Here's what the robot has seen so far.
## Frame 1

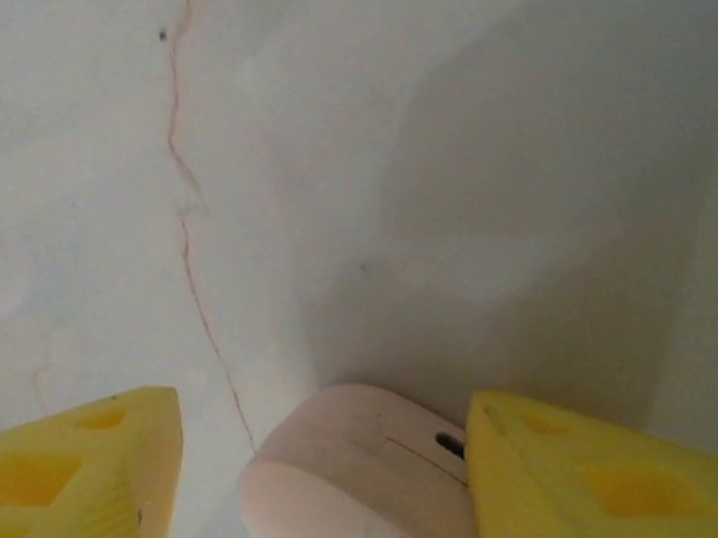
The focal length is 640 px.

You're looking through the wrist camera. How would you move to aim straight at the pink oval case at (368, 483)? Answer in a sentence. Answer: Slide 6 millimeters to the right and 4 millimeters down.
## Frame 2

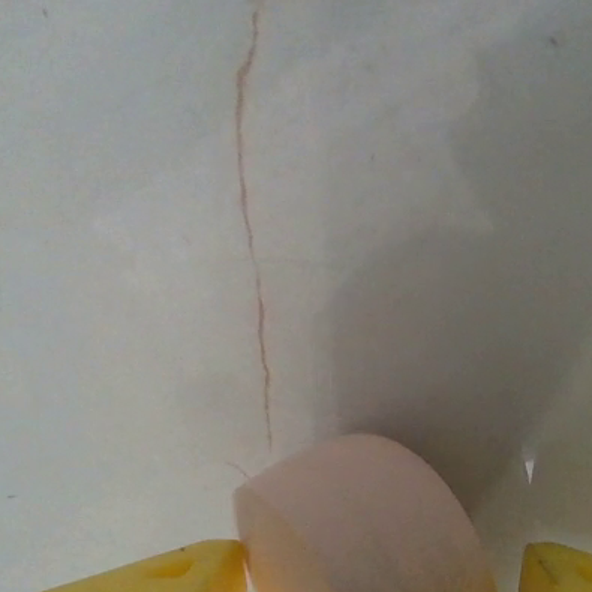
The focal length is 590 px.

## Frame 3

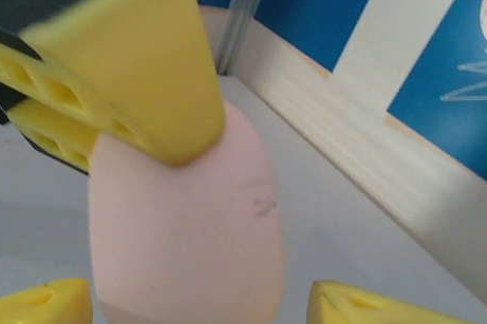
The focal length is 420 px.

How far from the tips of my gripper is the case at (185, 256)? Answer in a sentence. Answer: The case at (185, 256) is 19 millimeters away.
